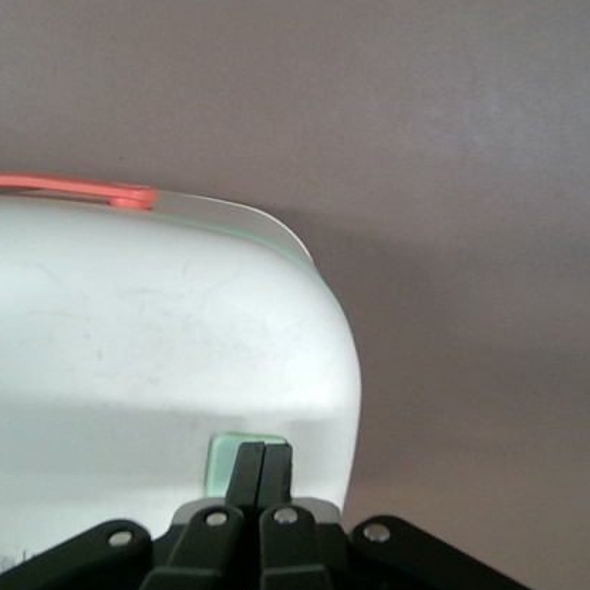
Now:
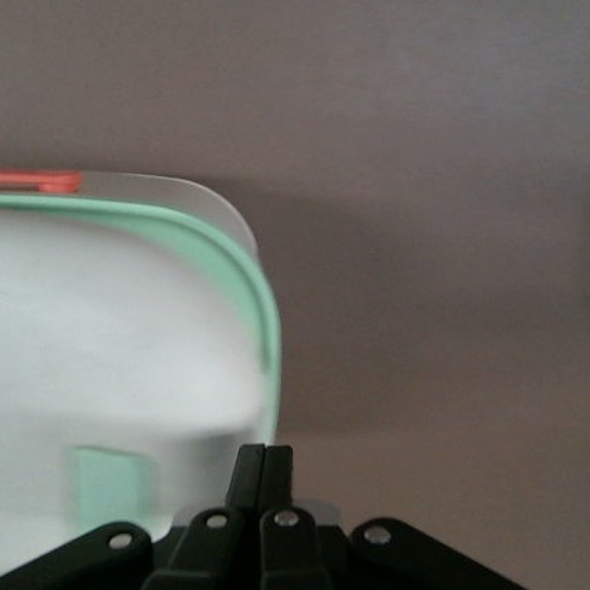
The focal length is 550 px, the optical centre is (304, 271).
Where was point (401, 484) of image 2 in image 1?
hidden
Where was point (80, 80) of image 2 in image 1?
[154, 94]
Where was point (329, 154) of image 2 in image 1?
[405, 194]
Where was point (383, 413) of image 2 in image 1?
[434, 480]
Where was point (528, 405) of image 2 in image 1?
out of view
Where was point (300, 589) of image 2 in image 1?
on the gripper
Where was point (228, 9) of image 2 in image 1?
[315, 34]
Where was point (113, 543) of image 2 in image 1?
on the gripper
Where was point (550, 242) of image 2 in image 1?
out of view
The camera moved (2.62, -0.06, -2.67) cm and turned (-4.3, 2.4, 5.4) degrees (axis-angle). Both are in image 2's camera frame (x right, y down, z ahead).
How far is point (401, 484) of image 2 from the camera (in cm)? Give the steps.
Same point in image 1: hidden, so can't triangulate
Estimated depth ≈ 44.5 cm
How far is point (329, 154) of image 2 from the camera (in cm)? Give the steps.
Same point in image 1: (405, 194)
Lens distortion: small
Without the rotation = (405, 194) rotated by (4.3, -2.4, -5.4) degrees = (373, 144)
Shift in x = 373 − 329 = 44 px
Pixels from centre = 373 − 304 = 69 px
Depth = (focal length × move right − pixels from centre × move ahead) / shift = (550 × 2.62 − 69 × (-2.67)) / 44 = (1441 − (-184.23)) / 44 = 1625.23 / 44 = 36.9 cm
